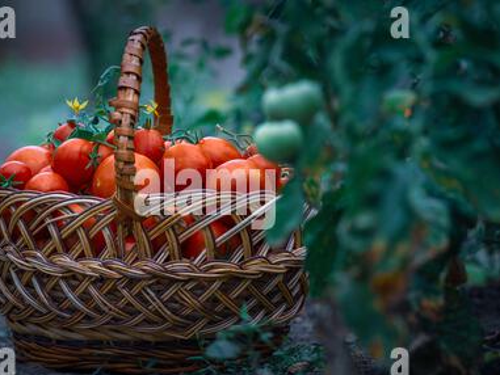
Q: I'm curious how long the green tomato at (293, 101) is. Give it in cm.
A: 5.4 centimeters.
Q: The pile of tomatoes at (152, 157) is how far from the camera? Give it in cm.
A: 147.5 centimeters.
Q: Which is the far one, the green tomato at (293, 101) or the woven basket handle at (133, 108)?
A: The woven basket handle sits farther back.
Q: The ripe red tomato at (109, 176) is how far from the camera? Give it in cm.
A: Looks like 141.8 centimeters.
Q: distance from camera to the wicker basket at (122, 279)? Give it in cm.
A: The depth is 136.3 centimeters.
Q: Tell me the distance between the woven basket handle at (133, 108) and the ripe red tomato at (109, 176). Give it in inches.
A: Approximately 4.0 inches.
